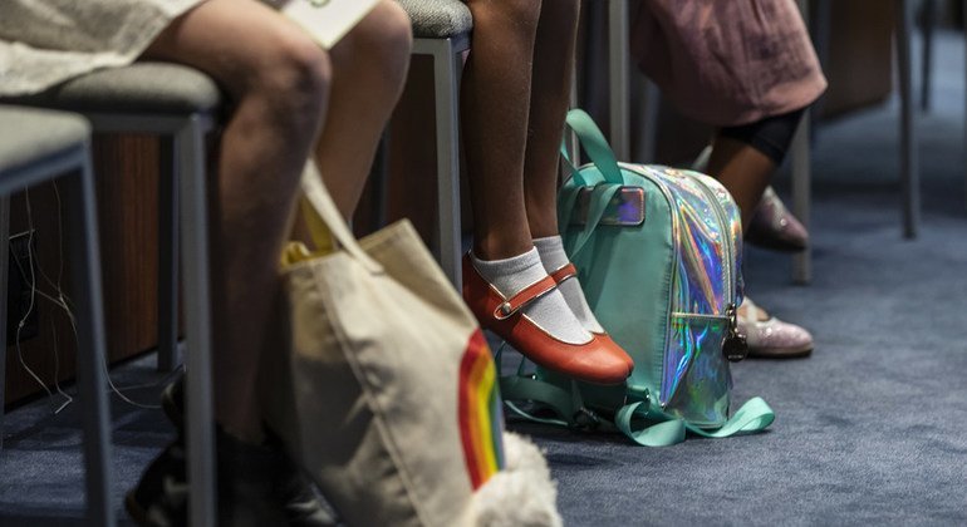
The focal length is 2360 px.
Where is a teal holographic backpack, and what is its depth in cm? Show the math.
Pixel: (649, 301)
Edges: (584, 113), (659, 444)
Apparent span = √((659 − 584)² + (444 − 113)²) = 339 px
Actual span ≈ 39.4 cm
Depth = focal length × actual span ÷ apparent span = 2360 × 39.4 ÷ 339 = 274.3 cm
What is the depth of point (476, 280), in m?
2.681
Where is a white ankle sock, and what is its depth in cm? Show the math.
Pixel: (539, 308)
Edges: (471, 254), (587, 341)
Apparent span = √((587 − 471)² + (341 − 254)²) = 145 px
Actual span ≈ 16.3 cm
Depth = focal length × actual span ÷ apparent span = 2360 × 16.3 ÷ 145 = 265.3 cm
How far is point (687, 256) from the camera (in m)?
2.710
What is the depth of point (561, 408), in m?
2.755
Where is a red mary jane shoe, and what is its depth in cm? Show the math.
Pixel: (535, 336)
Edges: (464, 284), (622, 382)
Apparent span = √((622 − 464)² + (382 − 284)²) = 186 px
Actual span ≈ 20.9 cm
Depth = focal length × actual span ÷ apparent span = 2360 × 20.9 ÷ 186 = 265.2 cm
